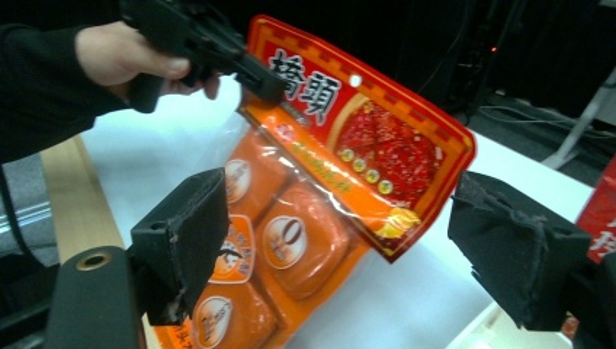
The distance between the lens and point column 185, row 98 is fifty-six centimetres.
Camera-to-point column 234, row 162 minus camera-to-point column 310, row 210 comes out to four centimetres.
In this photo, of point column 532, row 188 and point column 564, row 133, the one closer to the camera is point column 532, row 188.
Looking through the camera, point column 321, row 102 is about twenty-three centimetres away.
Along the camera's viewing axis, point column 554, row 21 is one hundred seventy centimetres out.
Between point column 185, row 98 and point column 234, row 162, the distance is thirty-six centimetres.
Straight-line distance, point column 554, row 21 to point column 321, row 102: two hundred thirteen centimetres.
